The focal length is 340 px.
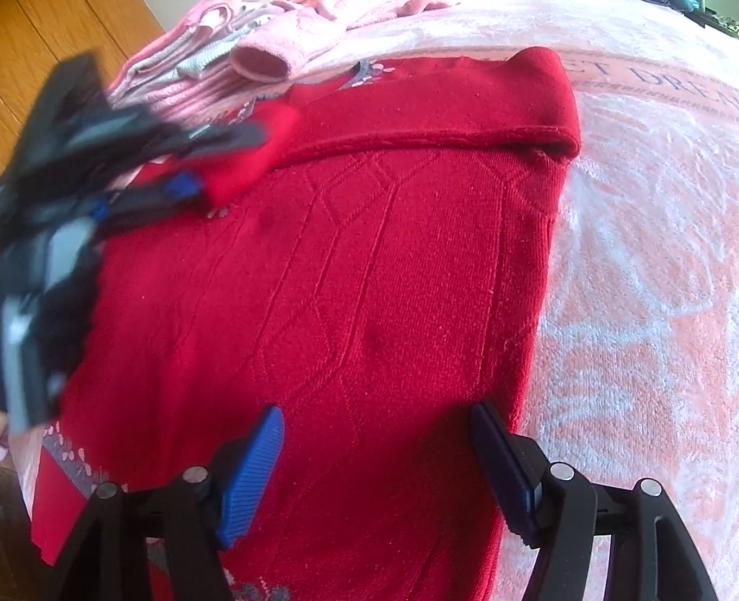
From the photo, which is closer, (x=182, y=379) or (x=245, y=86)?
(x=182, y=379)

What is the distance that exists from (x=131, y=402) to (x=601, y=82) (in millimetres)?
441

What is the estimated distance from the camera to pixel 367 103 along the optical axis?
237 mm

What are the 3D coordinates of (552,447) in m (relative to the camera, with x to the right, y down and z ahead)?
(0.062, 0.049, 0.093)

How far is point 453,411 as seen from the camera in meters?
0.111

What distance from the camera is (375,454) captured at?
4.40 inches

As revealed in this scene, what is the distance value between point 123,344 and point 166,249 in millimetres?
86

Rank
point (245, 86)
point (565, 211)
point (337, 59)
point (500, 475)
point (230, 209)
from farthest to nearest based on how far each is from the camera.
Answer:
1. point (245, 86)
2. point (337, 59)
3. point (230, 209)
4. point (565, 211)
5. point (500, 475)

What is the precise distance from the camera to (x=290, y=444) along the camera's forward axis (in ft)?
0.406

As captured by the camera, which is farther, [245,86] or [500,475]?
[245,86]

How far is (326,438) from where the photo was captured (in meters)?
0.121

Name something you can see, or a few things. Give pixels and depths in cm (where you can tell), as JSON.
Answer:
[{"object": "pink blanket", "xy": [675, 274]}, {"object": "wooden wardrobe", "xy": [24, 58]}, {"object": "red knitted sweater", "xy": [377, 274], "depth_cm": 15.3}]

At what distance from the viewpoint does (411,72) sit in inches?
10.39

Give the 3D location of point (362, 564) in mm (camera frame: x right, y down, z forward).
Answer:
(-3, 93, 90)

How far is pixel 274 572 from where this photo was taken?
0.096 m

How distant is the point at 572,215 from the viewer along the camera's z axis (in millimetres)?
138

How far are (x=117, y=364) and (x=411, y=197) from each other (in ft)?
0.773

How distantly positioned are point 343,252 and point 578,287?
0.367 ft
